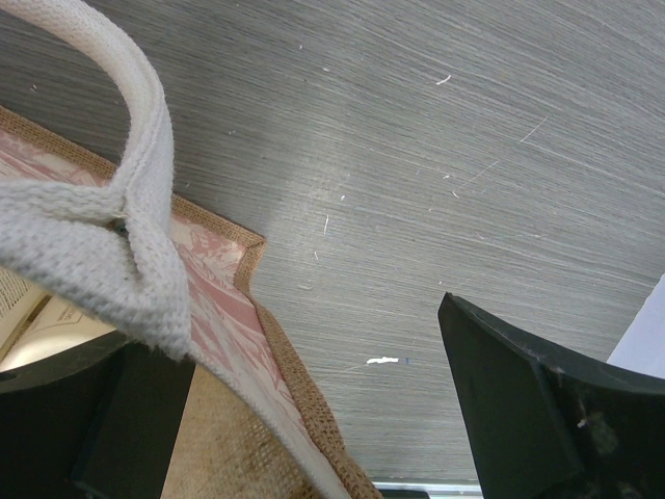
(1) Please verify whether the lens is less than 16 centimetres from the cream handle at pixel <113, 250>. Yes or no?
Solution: Yes.
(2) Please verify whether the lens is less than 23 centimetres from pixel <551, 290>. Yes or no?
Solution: No.
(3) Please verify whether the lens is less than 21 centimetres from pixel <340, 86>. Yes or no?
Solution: No.
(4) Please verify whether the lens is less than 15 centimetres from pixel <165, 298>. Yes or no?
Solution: Yes.
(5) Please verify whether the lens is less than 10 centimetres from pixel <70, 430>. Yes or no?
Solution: Yes.
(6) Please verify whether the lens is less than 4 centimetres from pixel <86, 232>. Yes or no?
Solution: No.
